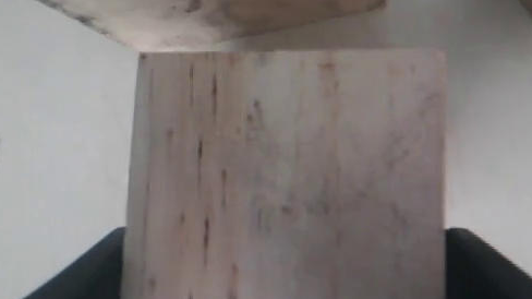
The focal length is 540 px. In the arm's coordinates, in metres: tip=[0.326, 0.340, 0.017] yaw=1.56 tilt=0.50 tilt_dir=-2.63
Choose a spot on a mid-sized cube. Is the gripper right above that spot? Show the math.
Mid-sized cube: pixel (286, 215)
Spot straight below the gripper: (296, 267)
Offset right in the image ≈ 0.004 m
Offset up in the image ≈ 0.015 m
Image right, in the arm's axes = (cos(yaw), sin(yaw)) = (cos(1.56), sin(1.56)) = (0.011, 1.000)
Image up, in the arm's axes = (-sin(yaw), cos(yaw)) = (-1.000, 0.011)
Move = offset right × image right + offset up × image up = 0.004 × (0.011, 1.000) + 0.015 × (-1.000, 0.011) = (-0.015, 0.004) m
Goal = tip + move = (0.326, 0.340) + (-0.015, 0.004) = (0.311, 0.344) m
Length of the move = √((-0.015)² + 0.004²) = 0.016 m
Lined up (within 0.02 m)? 0.016 < 0.02, so yes
